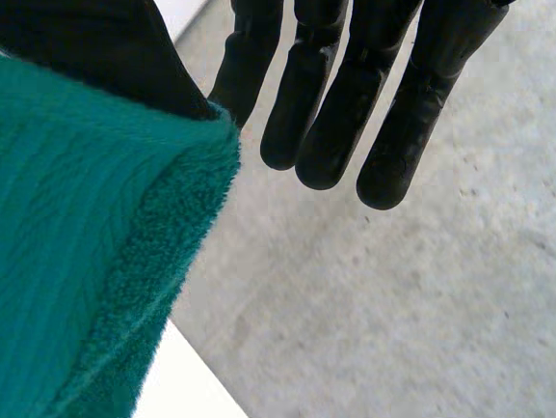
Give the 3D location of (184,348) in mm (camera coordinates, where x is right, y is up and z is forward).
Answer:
(-185, -274, 749)

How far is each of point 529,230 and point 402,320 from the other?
248 millimetres

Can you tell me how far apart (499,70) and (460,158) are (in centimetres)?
16.9

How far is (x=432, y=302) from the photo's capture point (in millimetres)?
645

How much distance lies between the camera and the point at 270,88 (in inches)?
32.06

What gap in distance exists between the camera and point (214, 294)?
78.0cm

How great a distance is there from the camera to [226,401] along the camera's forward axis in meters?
0.707

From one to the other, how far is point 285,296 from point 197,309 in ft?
0.642

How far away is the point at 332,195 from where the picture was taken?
2.401 ft

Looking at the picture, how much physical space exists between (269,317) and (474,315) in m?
0.352

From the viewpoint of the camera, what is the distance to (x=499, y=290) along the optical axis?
61.5cm

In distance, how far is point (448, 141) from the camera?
67.6 cm

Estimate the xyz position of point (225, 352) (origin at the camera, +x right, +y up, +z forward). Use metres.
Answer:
(-0.103, -0.282, 0.751)

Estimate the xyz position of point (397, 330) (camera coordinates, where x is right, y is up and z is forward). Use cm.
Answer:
(20.2, -20.6, 65.6)

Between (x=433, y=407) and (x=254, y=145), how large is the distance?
57.3 cm

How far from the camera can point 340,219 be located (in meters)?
0.719

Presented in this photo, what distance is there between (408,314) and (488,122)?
0.357 metres

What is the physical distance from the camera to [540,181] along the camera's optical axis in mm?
620
